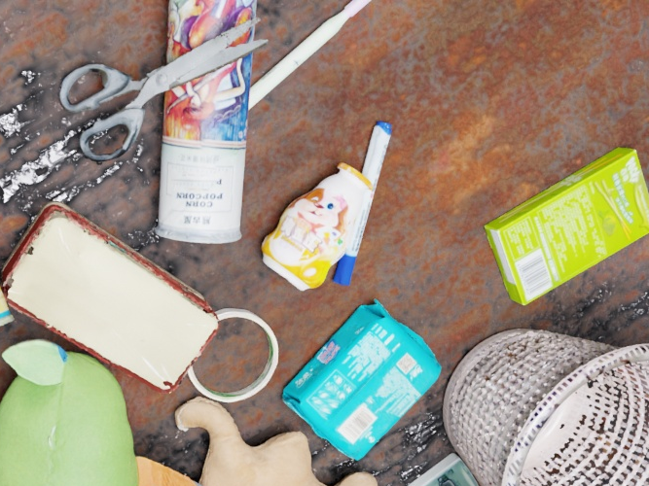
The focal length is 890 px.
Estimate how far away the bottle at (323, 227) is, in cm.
76.3
